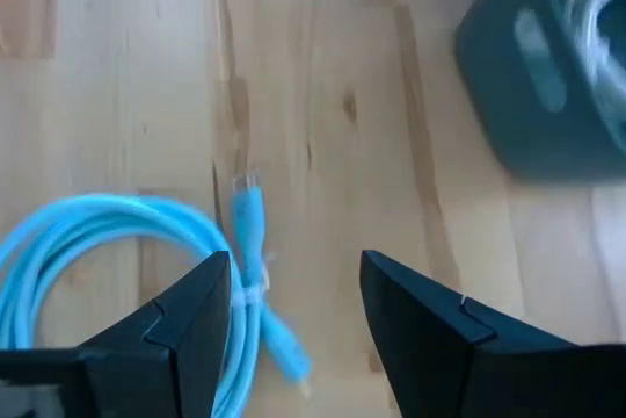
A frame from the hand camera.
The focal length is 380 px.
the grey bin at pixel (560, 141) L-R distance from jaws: 0.135 m to the right
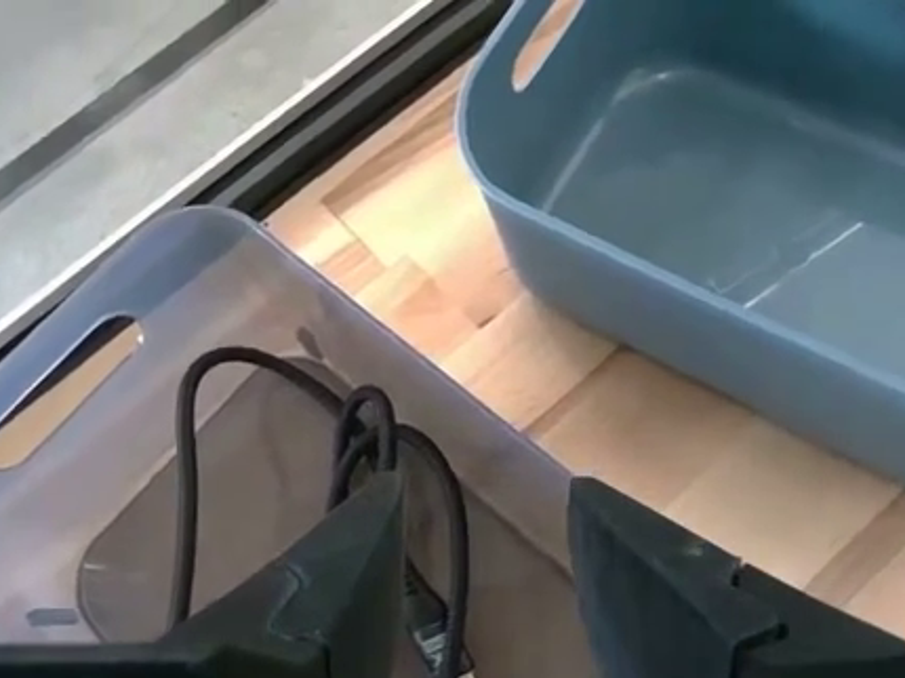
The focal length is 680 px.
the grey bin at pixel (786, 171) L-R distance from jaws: 0.125 m to the right
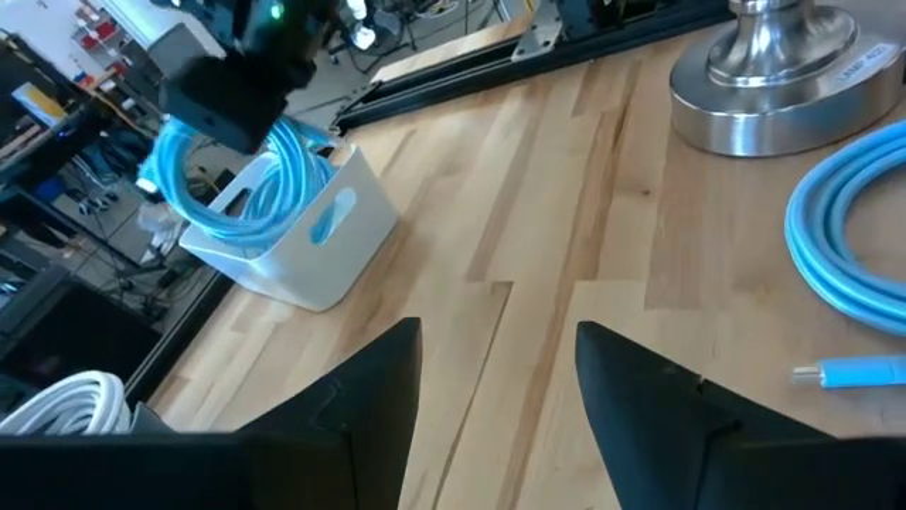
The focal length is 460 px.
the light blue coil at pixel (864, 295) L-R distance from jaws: 0.160 m to the right
